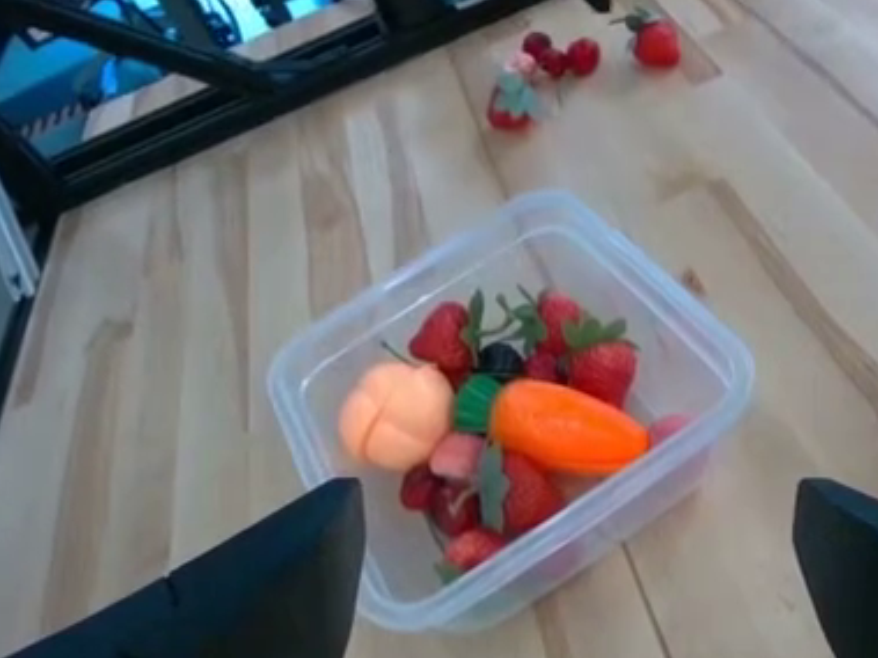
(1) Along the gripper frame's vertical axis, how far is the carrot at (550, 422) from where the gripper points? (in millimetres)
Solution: Down by 72 mm.
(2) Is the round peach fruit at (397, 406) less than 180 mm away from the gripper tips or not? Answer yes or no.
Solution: No.
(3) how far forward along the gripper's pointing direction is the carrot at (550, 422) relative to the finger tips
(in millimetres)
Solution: 198 mm.
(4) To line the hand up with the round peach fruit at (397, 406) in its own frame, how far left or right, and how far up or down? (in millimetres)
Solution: Left by 72 mm, down by 74 mm.
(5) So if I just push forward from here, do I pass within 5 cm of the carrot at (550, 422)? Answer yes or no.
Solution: No.
